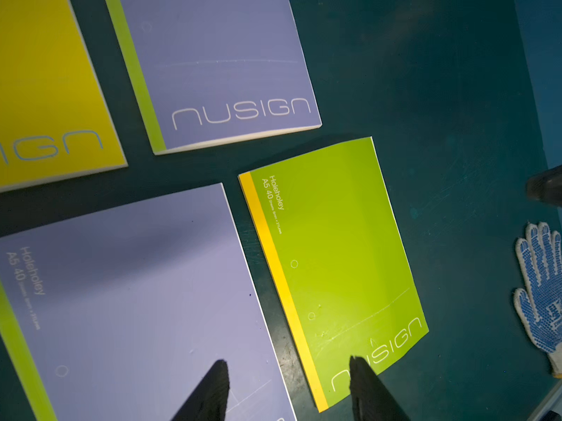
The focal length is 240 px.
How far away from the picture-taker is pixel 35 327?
0.147 metres

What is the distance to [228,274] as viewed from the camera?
7.36 inches

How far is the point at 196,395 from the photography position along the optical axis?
0.070 meters

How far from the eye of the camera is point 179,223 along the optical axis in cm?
18.0

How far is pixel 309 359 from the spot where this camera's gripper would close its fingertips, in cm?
13.4

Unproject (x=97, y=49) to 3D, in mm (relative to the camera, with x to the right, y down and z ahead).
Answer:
(-127, -104, 175)

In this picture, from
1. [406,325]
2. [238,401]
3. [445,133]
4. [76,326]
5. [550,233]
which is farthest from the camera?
[550,233]

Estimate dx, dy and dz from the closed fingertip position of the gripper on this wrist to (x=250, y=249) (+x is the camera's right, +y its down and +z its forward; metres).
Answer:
(-0.029, -0.024, 0.106)

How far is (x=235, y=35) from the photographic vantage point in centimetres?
20.6

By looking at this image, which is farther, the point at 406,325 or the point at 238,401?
the point at 406,325

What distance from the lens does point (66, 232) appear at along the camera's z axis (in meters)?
0.157

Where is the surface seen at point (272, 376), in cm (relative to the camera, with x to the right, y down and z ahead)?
(-0.7, 13.1, 19.1)

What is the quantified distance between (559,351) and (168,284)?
1.825 ft

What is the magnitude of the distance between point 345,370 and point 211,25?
30.5cm

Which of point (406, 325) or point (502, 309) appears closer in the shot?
point (406, 325)

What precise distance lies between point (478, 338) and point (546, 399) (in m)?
0.193

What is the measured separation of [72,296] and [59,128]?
10.2cm

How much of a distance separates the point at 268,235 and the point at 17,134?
6.70 inches

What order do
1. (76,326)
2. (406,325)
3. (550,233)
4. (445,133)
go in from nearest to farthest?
(76,326)
(406,325)
(445,133)
(550,233)

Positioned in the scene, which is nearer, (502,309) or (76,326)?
(76,326)

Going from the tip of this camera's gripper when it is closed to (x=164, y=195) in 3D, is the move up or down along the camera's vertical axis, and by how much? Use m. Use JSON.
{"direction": "up", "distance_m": 0.066}

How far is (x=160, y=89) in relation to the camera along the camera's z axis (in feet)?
0.601

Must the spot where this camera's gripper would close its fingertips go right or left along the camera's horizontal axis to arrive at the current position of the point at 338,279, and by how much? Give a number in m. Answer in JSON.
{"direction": "right", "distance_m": 0.051}

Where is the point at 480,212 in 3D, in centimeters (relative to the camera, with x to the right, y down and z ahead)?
(26.8, 0.3, 30.5)

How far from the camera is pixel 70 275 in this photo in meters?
0.155

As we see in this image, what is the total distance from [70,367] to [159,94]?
0.596ft

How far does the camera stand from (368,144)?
0.800 feet
